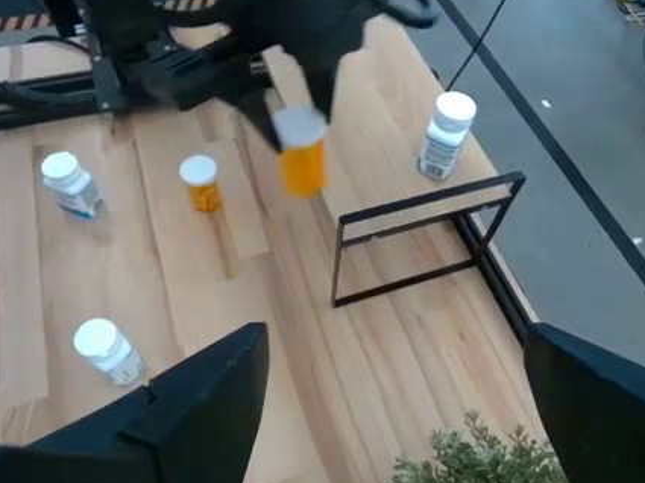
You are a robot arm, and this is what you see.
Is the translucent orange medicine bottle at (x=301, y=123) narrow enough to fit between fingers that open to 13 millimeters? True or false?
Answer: False
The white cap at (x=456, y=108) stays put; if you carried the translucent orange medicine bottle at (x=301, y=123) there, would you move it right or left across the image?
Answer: Right
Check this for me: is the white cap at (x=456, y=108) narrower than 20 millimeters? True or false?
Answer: False
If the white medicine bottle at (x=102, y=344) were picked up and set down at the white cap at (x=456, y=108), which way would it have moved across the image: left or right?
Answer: Right
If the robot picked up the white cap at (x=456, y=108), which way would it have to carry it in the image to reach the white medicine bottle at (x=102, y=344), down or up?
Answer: Down
